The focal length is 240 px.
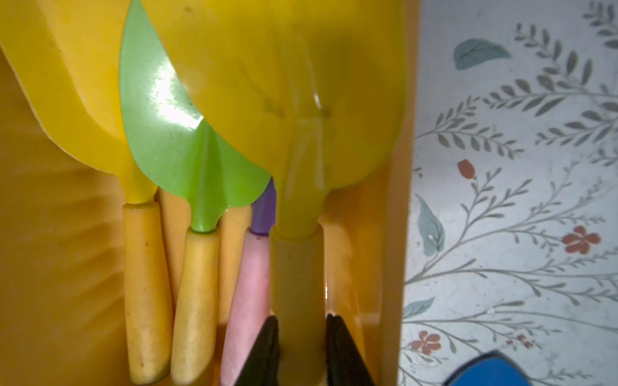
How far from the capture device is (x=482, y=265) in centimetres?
13.0

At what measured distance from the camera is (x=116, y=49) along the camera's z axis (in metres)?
0.111

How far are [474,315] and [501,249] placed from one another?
1.55 inches

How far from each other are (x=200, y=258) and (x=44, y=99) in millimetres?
100

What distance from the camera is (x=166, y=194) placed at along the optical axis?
141 millimetres

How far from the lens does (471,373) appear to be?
14.2 centimetres

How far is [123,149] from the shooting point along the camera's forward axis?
128mm

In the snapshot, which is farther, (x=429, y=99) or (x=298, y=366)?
(x=429, y=99)

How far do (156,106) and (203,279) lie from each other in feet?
0.287

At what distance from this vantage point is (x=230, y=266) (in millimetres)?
146

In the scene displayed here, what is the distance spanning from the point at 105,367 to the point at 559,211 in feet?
0.851

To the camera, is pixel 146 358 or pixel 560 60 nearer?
pixel 560 60

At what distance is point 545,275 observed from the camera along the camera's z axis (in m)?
0.128

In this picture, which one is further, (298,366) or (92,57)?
(92,57)

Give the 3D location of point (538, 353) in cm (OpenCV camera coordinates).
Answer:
(13.1, 8.6, 13.8)

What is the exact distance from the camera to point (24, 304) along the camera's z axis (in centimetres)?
11.1

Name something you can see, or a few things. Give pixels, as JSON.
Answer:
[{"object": "yellow shovel", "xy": [297, 96]}]

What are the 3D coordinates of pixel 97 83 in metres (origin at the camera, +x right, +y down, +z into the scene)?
(-0.104, -0.050, 0.115)
